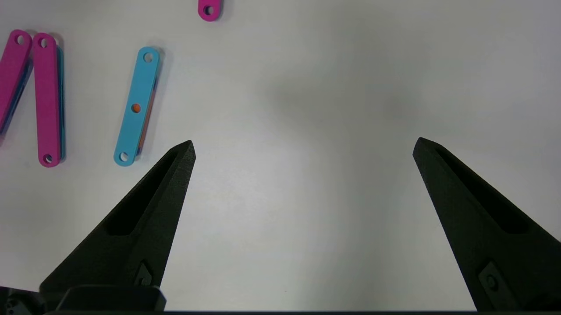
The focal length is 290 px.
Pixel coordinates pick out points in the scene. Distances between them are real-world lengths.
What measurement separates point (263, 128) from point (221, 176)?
0.219 ft

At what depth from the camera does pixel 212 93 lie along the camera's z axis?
0.941 feet

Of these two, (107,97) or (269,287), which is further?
(269,287)

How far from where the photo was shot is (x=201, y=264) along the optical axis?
31.3cm

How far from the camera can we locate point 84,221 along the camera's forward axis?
0.307 metres

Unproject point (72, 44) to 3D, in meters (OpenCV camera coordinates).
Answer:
(-0.209, -0.116, 0.281)

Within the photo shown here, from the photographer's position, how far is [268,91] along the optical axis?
0.939ft

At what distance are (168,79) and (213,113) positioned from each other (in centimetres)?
5.5

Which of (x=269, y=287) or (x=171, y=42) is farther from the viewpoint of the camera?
(x=269, y=287)

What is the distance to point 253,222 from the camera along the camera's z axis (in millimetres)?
305

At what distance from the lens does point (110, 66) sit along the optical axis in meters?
0.283

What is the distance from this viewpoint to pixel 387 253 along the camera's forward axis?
308 millimetres

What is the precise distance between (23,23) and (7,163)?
14.4 cm

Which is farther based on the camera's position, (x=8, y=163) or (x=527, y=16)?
(x=8, y=163)

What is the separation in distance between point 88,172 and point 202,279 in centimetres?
16.7

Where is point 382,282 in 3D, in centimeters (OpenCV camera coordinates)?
(11.0, 13.4, 31.3)

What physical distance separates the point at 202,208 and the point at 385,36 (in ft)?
0.839

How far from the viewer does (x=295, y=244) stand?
0.308m

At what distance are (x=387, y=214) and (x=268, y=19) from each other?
0.233 m

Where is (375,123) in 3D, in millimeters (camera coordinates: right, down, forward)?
(94, -38, 290)

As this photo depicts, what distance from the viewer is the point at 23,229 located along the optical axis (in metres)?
0.308
